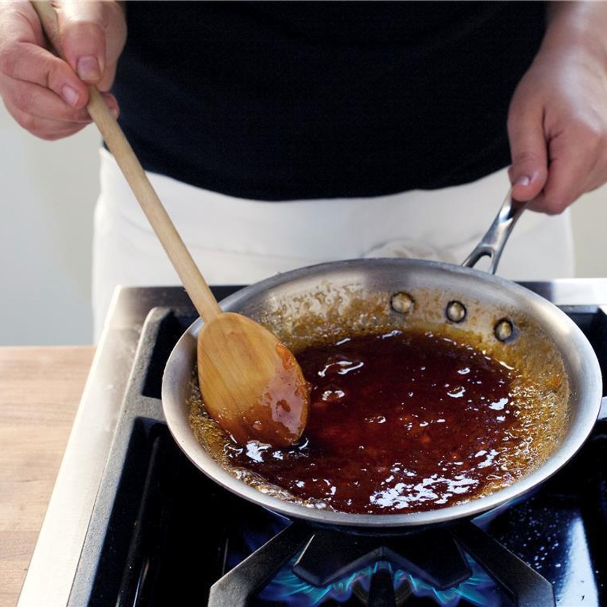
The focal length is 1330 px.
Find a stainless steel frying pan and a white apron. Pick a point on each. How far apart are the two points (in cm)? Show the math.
Stainless steel frying pan: pixel (406, 306), depth ~ 83.3 cm
White apron: pixel (310, 233), depth ~ 97.0 cm
Difference across the image ~ 8.5 cm
Depth difference = 97.0 - 83.3 = 13.7 cm
Distance = sqrt(difference across the image**2 + depth difference**2) = sqrt(8.5**2 + 13.7**2) = 16.1 cm
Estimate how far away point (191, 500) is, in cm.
75.6
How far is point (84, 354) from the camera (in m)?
0.856
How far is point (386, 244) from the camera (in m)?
0.966
